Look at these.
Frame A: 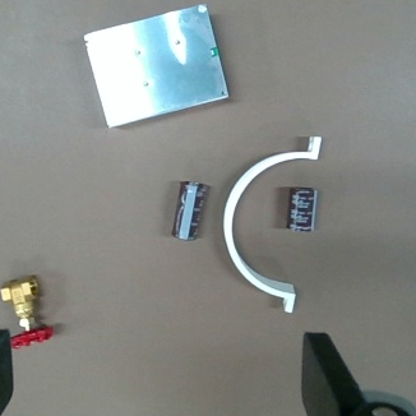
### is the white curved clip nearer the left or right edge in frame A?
right

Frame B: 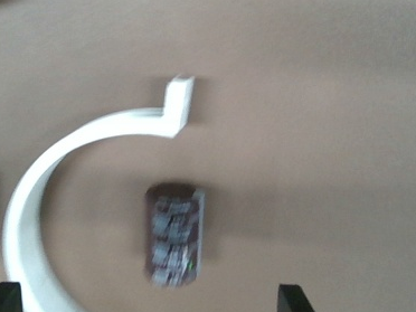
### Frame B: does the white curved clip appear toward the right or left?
left

